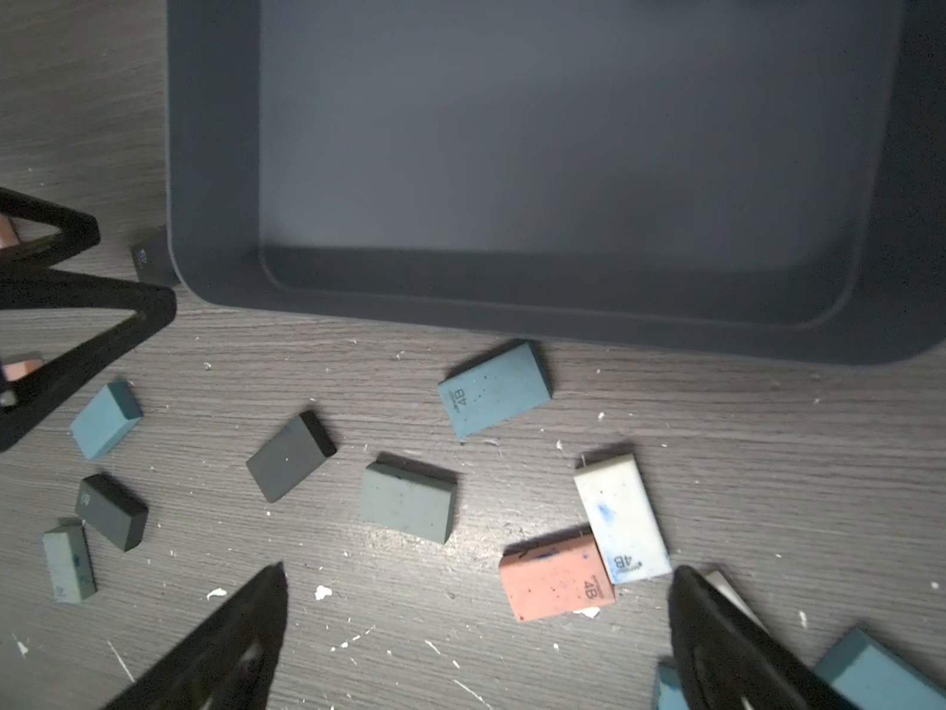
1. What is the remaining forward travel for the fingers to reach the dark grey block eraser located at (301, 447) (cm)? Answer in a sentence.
Ignoring sideways offset, the dark grey block eraser located at (301, 447) is ahead of the fingertips along the gripper's pointing direction by 9.8 cm.
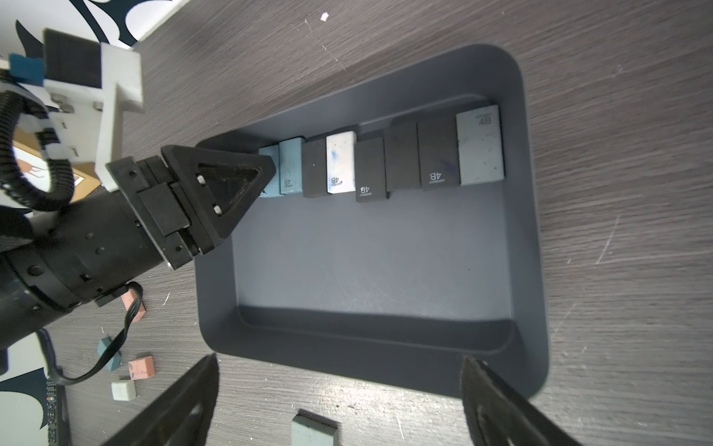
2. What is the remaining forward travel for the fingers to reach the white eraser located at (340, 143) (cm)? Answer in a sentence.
Ignoring sideways offset, the white eraser located at (340, 143) is ahead of the fingertips along the gripper's pointing direction by 15.0 cm.
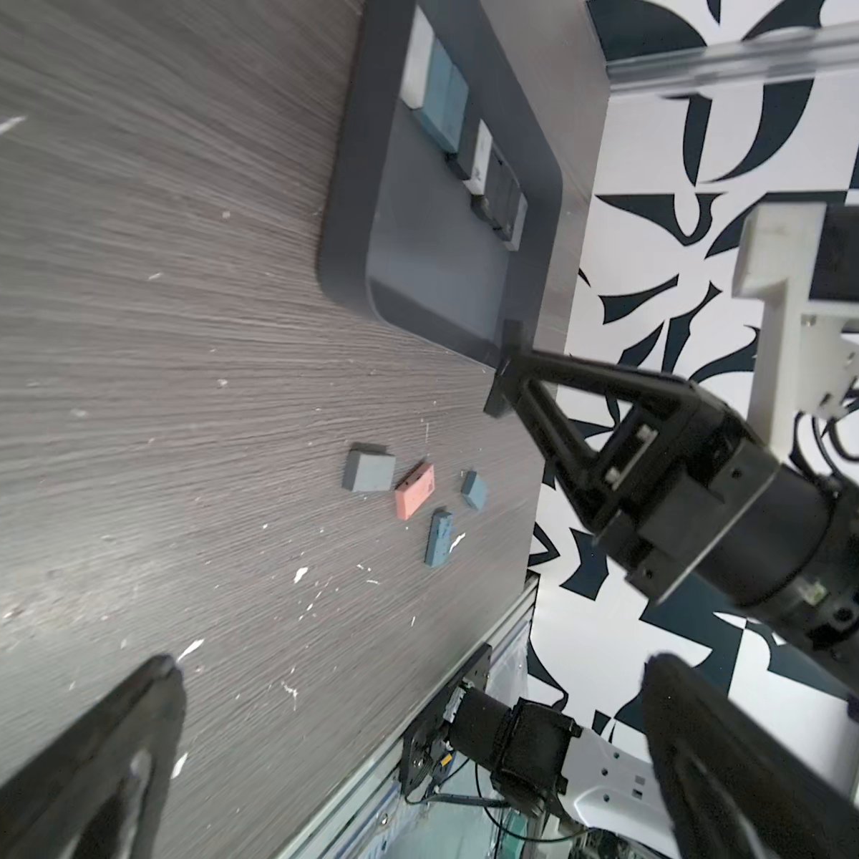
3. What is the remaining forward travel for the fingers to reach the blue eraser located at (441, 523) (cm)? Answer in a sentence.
Ignoring sideways offset, the blue eraser located at (441, 523) is ahead of the fingertips along the gripper's pointing direction by 29.1 cm.
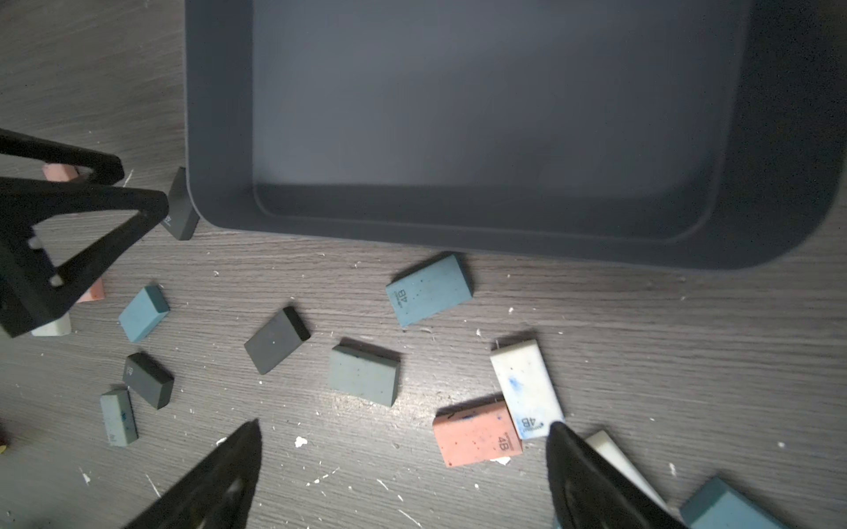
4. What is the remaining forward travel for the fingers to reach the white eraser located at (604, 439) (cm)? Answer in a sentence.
Ignoring sideways offset, the white eraser located at (604, 439) is ahead of the fingertips along the gripper's pointing direction by 3.6 cm.
